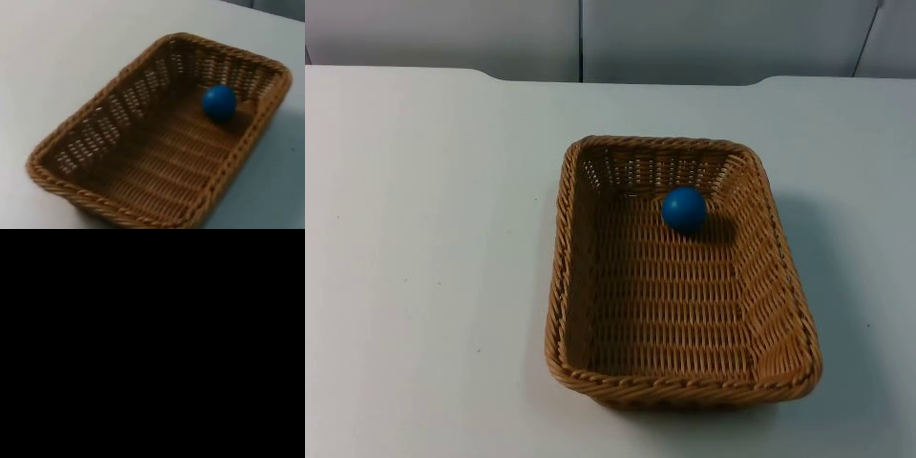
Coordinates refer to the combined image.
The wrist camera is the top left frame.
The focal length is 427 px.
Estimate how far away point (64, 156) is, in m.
0.470
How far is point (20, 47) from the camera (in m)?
0.682
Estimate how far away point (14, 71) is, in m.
0.640
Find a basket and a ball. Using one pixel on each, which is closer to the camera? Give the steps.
Basket: pixel (104, 211), depth: about 40.0 cm
Ball: pixel (219, 103), depth: about 54.1 cm
Compare the depths: 40.0 < 54.1
Closer to the camera: basket
